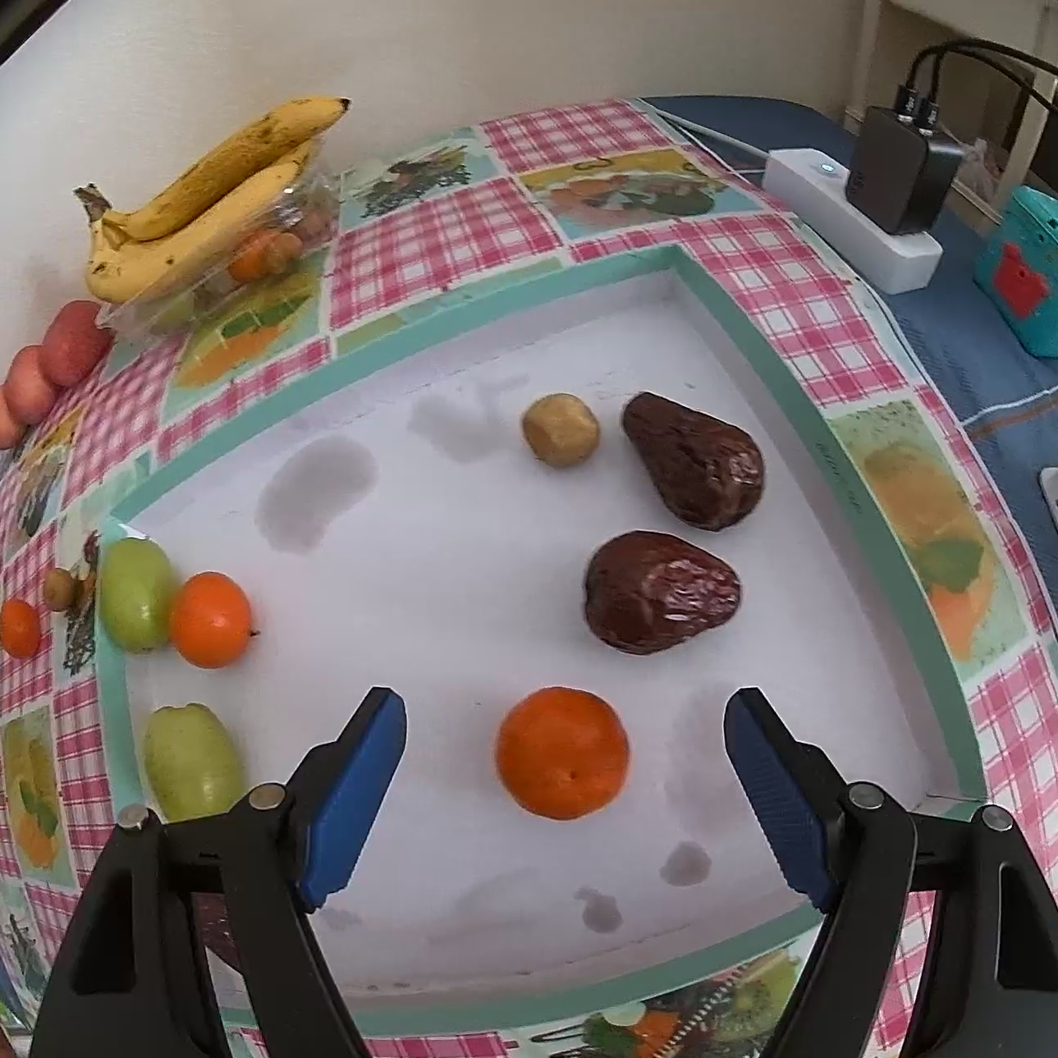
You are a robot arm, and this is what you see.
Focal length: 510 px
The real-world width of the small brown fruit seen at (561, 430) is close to 24 mm.
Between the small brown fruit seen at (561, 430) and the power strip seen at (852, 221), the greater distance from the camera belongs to the power strip.
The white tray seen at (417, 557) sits 171 mm from the camera.
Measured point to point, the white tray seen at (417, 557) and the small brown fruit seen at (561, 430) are 66 mm apart.
